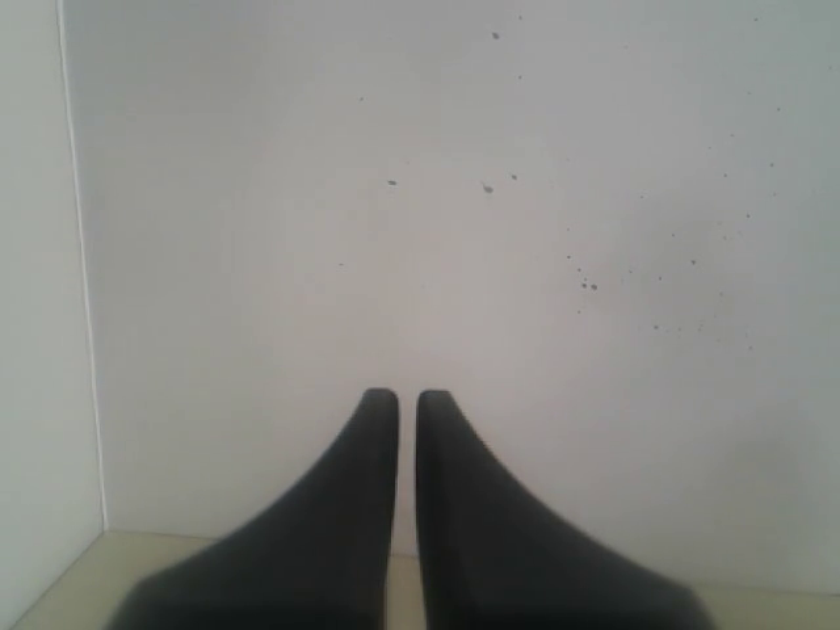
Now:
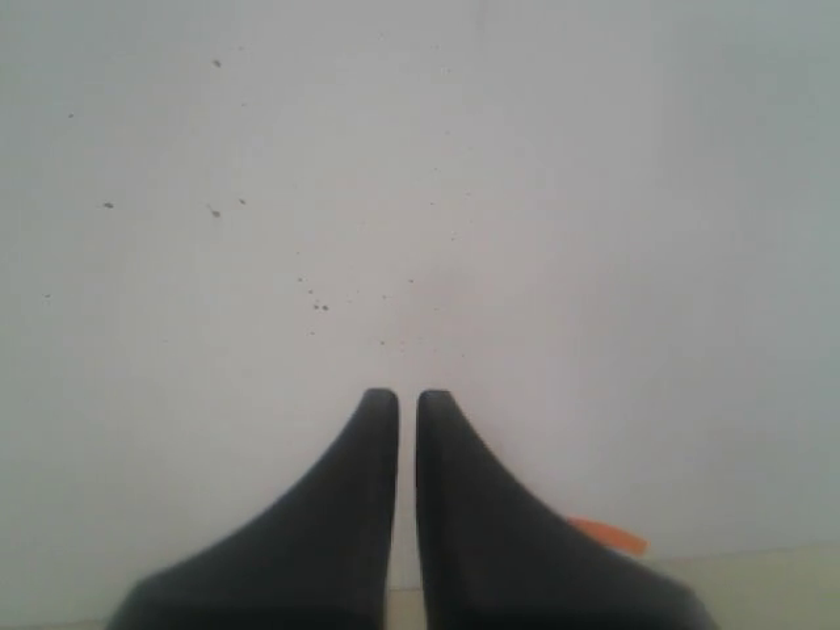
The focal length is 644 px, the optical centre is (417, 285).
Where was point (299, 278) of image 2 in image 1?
[572, 252]
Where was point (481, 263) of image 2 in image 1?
[787, 238]
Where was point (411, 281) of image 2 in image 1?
[697, 258]
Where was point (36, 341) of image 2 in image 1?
[332, 303]
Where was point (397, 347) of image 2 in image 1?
[675, 328]
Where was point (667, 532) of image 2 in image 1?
out of view
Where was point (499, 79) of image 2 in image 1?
[831, 18]
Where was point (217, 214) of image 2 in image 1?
[489, 190]
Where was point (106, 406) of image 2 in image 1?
[388, 364]
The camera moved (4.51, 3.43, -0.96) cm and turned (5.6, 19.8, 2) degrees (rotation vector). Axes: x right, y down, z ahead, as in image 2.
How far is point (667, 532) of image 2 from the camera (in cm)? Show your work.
Same point in image 1: out of view, so can't triangulate
Estimated depth ≈ 76.0 cm
